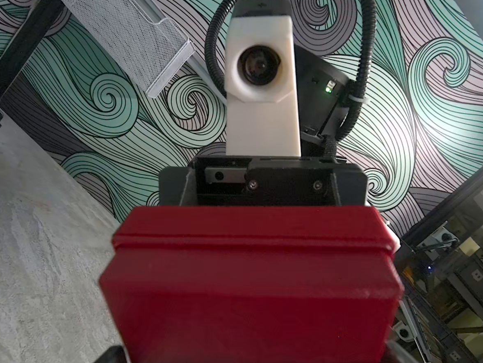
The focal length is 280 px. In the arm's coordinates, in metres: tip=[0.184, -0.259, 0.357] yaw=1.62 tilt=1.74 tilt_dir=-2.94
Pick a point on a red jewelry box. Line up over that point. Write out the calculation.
Red jewelry box: pixel (249, 307)
Where the gripper would land: (251, 352)
Gap right in the picture ≈ -0.014 m
Gap up in the picture ≈ -0.008 m (measured parallel to the ground, though from here the point appears above the landing spot)
Picture right, in the arm's axes = (cos(yaw), sin(yaw)) = (cos(1.62), sin(1.62)) = (-0.049, 0.999)
Picture up, in the arm's axes = (-sin(yaw), cos(yaw)) = (-0.999, -0.049)
Move = gap right × picture right + gap up × picture up = -0.014 × (-0.049, 0.999) + (-0.008) × (-0.999, -0.049) = (0.009, -0.014) m
New position = tip + move = (0.184, -0.259) + (0.009, -0.014) = (0.193, -0.273) m
Length of the move = √(0.009² + (-0.014)²) = 0.017 m
Already lined up (within 0.02 m)? 0.017 < 0.02, so yes
